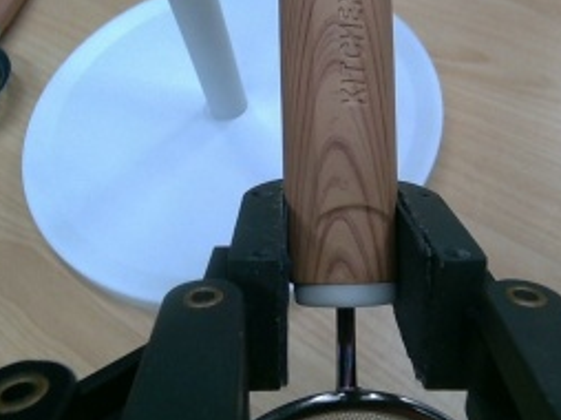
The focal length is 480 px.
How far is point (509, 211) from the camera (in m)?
0.210
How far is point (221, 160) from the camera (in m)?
0.225
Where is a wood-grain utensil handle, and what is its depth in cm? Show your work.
Location: (336, 5)
Opposite edges: (283, 114), (393, 111)
Apparent size = √((393 − 283)² + (114 − 111)²) = 110 px
True size ≈ 2.2 cm
Depth = focal length × true size / apparent size = 480 × 2.2 / 110 = 9.6 cm
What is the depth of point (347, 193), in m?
0.093
